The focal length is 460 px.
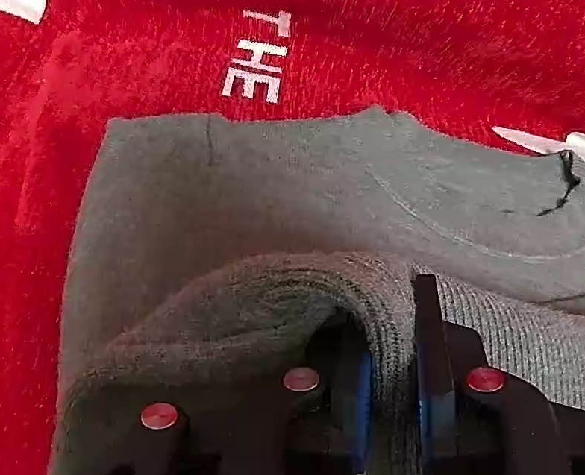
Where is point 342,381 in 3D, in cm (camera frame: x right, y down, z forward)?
(0.9, 2.8, 8.5)

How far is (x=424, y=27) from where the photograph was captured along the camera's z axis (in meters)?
0.225

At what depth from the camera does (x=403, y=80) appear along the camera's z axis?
281 mm

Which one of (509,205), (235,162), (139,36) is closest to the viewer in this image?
(235,162)

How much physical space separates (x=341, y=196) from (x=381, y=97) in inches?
3.82

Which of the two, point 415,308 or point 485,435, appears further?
point 415,308

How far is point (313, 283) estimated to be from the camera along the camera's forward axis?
10.6cm

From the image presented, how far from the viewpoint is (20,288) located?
173mm

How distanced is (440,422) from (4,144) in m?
0.261

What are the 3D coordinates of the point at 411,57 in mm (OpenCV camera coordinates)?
(71, -111, 261)

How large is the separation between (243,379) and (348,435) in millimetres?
52

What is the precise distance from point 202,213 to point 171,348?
0.074m

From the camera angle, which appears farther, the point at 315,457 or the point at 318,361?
the point at 318,361

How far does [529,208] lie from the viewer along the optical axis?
240mm

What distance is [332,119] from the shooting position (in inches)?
9.42

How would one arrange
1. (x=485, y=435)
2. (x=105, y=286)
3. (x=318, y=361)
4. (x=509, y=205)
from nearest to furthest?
(x=485, y=435) < (x=318, y=361) < (x=105, y=286) < (x=509, y=205)

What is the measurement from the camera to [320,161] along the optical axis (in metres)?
0.223

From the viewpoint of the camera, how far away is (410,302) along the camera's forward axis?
102mm

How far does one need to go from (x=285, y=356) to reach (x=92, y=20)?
282 millimetres

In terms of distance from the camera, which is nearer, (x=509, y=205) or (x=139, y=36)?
(x=509, y=205)

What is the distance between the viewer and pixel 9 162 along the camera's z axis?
21.5 centimetres

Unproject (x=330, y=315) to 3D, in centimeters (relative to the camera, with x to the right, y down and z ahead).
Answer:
(0.8, 1.8, 10.5)

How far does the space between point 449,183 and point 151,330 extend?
0.174 m
